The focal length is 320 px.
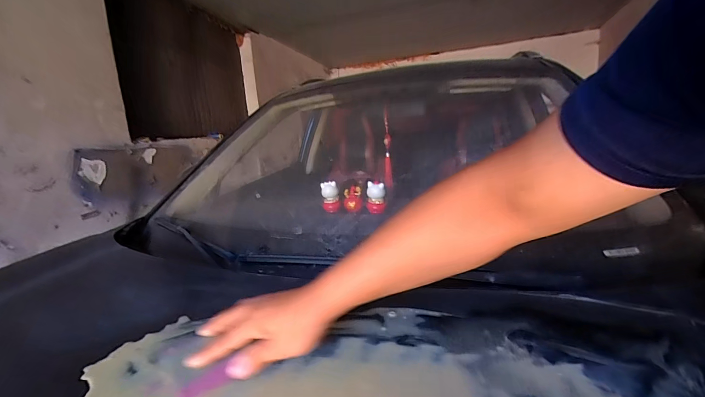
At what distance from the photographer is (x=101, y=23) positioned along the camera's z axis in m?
2.121

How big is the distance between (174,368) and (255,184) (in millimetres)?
1357

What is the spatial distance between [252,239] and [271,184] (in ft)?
3.202

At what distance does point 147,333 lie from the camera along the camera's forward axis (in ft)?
1.408

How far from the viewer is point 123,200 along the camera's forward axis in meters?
2.289

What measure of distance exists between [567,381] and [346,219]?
1.653 ft

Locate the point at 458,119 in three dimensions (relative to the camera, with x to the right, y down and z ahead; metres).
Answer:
(0.454, -0.339, 1.361)

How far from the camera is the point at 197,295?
526mm

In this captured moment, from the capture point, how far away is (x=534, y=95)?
1313 mm

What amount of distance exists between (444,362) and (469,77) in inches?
45.30

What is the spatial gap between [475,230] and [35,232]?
2515 mm

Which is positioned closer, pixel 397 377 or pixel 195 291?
pixel 397 377

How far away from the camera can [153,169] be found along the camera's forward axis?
2404mm

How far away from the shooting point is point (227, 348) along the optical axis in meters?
0.331

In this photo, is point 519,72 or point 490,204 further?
point 519,72

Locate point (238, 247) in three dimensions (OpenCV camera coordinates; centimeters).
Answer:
(-27.4, 11.8, 76.2)

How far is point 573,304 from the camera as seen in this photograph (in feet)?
1.406

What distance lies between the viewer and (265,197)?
167.5cm

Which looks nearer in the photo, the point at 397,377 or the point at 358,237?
the point at 397,377

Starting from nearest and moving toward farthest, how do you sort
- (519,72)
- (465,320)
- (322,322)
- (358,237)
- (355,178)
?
(322,322)
(465,320)
(358,237)
(519,72)
(355,178)

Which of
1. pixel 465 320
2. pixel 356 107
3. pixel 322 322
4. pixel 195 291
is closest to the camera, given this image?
pixel 322 322

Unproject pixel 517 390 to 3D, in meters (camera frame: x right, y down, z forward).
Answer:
(0.156, 0.181, 0.300)

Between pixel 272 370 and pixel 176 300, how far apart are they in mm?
260
